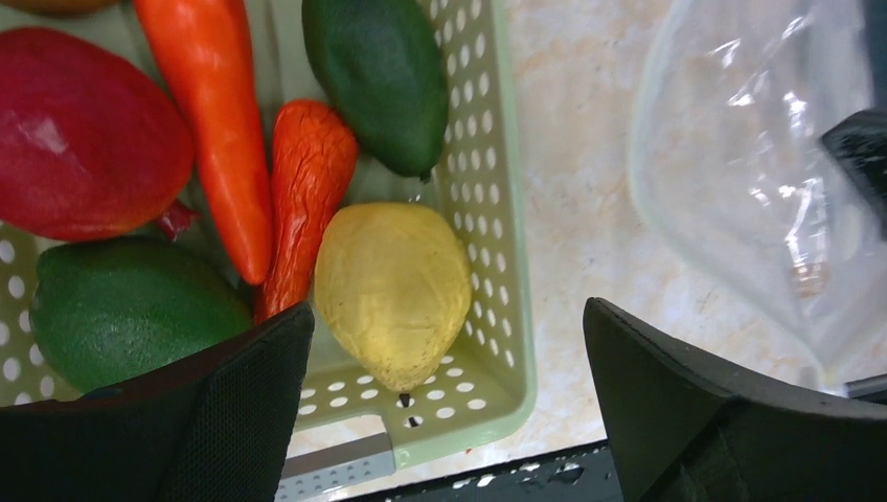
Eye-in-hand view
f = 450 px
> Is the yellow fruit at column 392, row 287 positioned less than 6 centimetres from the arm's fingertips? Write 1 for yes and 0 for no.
1
